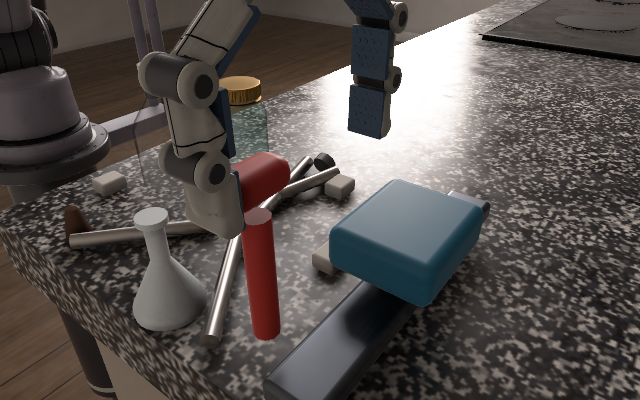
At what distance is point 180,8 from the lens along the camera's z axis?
5318 millimetres

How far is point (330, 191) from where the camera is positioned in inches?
18.96

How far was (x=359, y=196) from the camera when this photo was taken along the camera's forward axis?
1.599 feet

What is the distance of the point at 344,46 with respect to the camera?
4626 mm

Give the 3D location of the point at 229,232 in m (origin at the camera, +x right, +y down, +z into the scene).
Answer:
(-0.035, 0.013, 0.182)

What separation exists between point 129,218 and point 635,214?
1.624 feet

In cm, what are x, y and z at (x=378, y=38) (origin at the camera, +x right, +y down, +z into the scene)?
(3.0, -8.3, 23.9)

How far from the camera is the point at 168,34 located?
5.06 meters

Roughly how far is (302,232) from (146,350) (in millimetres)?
164

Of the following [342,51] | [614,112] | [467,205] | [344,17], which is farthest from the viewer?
[344,17]

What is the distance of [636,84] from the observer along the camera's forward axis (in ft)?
2.60

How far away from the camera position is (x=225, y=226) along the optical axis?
17.9cm

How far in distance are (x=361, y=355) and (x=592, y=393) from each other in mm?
150

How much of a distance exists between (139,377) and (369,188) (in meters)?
0.32

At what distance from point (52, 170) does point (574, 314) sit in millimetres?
588

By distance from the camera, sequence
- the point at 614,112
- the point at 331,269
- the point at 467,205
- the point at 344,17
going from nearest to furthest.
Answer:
the point at 467,205
the point at 331,269
the point at 614,112
the point at 344,17

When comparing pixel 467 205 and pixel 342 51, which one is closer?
pixel 467 205

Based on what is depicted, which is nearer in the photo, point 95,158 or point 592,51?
point 95,158

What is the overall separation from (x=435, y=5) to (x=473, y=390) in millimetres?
4954

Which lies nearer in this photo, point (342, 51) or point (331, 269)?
point (331, 269)

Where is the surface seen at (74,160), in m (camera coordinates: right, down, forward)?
(-0.315, -0.051, 0.600)

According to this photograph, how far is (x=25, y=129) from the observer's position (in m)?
0.57

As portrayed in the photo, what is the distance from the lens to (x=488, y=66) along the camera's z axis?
2.895 ft
